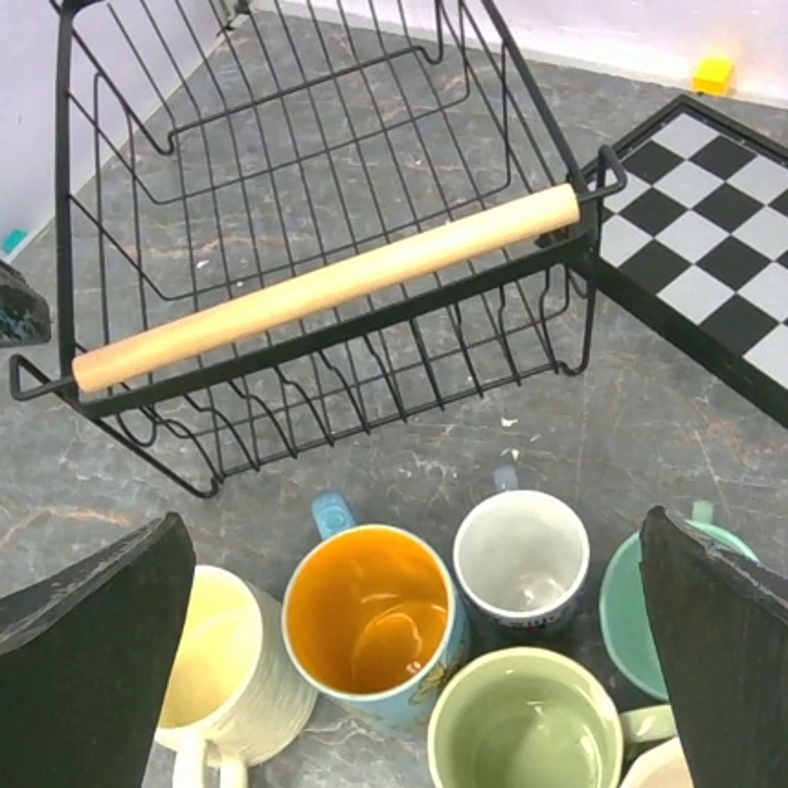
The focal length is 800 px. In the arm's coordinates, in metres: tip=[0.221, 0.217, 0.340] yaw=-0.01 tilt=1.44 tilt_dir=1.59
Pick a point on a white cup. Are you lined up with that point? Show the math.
White cup: at (239, 697)
Spot straight below the gripper: (548, 786)
Offset right in the image: about -0.145 m
Offset up in the image: about 0.035 m
Image right, in the arm's axes = (cos(yaw), sin(yaw)) = (cos(-0.01), sin(-0.01)) = (1.000, -0.010)
Image up, in the arm's axes = (-sin(yaw), cos(yaw)) = (0.010, 1.000)
Move = offset right * image right + offset up * image up = -0.145 * (1.000, -0.010) + 0.035 * (0.010, 1.000) = (-0.145, 0.036) m
Target = tip + move = (0.221, 0.217) + (-0.145, 0.036) = (0.076, 0.253) m
Length of the move = sqrt((-0.145)^2 + 0.036^2) = 0.149 m
Lined up (within 0.02 m)? 0.149 >= 0.02, so no
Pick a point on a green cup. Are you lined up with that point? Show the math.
Green cup: at (531, 735)
Spot straight below the gripper: (548, 786)
Offset right in the image: about -0.007 m
Offset up in the image: about 0.025 m
Image right, in the arm's axes = (cos(yaw), sin(yaw)) = (cos(-0.01), sin(-0.01)) = (1.000, -0.010)
Image up, in the arm's axes = (-sin(yaw), cos(yaw)) = (0.010, 1.000)
Move = offset right * image right + offset up * image up = -0.007 * (1.000, -0.010) + 0.025 * (0.010, 1.000) = (-0.007, 0.025) m
Target = tip + move = (0.221, 0.217) + (-0.007, 0.025) = (0.214, 0.242) m
Length of the move = sqrt((-0.007)^2 + 0.025^2) = 0.026 m
Lined up (within 0.02 m)? 0.026 >= 0.02, so no
